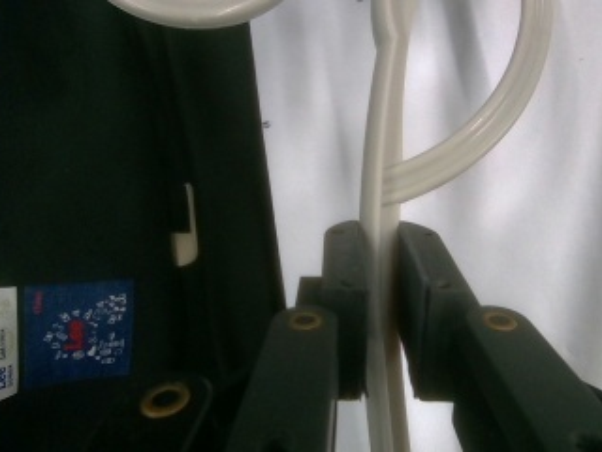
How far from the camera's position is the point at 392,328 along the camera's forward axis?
0.087 metres

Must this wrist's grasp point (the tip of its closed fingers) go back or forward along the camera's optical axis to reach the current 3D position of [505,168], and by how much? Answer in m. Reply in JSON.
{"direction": "forward", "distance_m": 0.033}

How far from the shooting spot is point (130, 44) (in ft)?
0.805

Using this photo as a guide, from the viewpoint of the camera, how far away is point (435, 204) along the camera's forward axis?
14.8cm

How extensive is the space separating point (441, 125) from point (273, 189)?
0.227 ft

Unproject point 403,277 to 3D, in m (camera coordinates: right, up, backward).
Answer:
(0.022, -0.011, -0.085)

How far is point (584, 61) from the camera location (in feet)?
0.472

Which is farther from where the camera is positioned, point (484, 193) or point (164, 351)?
point (164, 351)

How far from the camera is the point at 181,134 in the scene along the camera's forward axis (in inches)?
9.23

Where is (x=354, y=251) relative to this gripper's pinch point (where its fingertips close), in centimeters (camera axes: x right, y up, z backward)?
(-0.8, 0.1, 2.6)

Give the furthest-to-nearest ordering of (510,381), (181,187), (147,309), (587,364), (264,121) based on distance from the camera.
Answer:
(181,187)
(147,309)
(264,121)
(587,364)
(510,381)

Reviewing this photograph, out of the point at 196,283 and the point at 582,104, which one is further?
the point at 196,283

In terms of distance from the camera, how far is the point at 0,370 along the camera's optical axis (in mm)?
186

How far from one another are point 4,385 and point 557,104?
0.827 ft

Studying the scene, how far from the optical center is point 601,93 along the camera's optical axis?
141mm

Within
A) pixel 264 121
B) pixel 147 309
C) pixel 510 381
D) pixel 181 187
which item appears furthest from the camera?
pixel 181 187

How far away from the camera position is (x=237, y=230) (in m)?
0.216

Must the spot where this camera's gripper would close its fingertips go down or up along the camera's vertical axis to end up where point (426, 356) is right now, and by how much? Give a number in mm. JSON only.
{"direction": "down", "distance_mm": 17}

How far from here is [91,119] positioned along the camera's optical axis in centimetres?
21.6

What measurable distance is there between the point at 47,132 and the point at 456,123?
0.187 m

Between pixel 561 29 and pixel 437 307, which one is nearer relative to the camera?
pixel 437 307

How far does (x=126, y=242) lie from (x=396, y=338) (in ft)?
0.530

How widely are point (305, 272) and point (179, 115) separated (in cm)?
13.3

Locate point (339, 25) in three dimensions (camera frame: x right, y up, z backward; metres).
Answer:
(0.016, 0.083, -0.168)

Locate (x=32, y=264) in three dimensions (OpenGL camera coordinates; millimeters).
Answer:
(-118, -17, -193)

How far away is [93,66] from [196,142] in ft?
0.214

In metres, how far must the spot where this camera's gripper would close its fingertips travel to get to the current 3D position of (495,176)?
0.067
